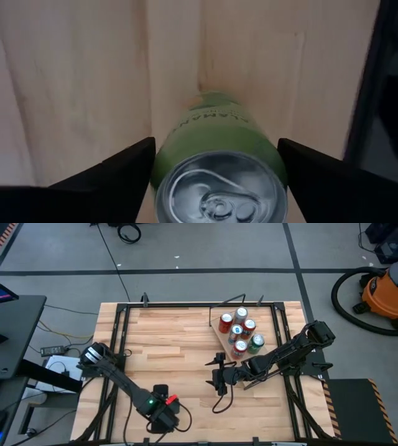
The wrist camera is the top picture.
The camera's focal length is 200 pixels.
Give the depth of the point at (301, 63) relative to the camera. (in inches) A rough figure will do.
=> Around 7 in.
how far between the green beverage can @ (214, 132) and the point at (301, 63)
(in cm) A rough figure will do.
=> Around 14 cm.
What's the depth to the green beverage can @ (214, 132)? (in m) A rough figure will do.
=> Around 0.09 m.
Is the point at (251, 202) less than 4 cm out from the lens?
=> No.
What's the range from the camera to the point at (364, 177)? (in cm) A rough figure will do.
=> Around 6 cm.
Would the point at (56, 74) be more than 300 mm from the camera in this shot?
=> No.
